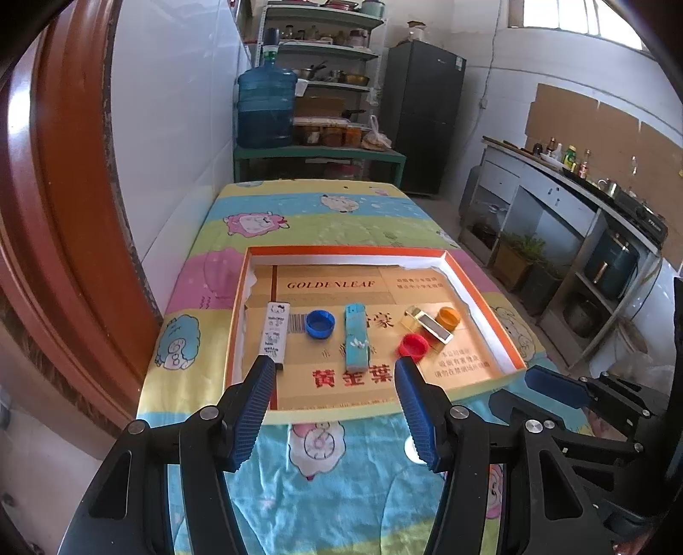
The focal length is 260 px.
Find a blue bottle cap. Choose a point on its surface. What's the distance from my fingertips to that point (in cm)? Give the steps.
Where the fingertips would meet: pixel (336, 361), depth ≈ 13.1 cm
Blue bottle cap: pixel (319, 320), depth ≈ 28.5 cm
Forward = object depth - fingertip depth = 28.5 - 13.1 = 15.4 cm
Right of the fingertips ≈ -1.9 cm
Down from the fingertips ≈ -0.4 cm
Total distance = √(forward² + right² + down²) = √(15.4² + (-1.9)² + (-0.4)²) = 15.5 cm
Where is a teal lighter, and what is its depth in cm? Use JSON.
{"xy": [354, 316], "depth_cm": 28.4}
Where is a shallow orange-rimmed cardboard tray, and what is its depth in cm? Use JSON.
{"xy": [385, 278], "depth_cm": 36.7}
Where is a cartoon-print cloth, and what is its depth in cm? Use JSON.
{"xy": [328, 488], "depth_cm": 16.1}
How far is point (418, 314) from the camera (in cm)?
28.9
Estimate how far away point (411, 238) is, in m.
0.476
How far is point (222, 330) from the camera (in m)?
0.265
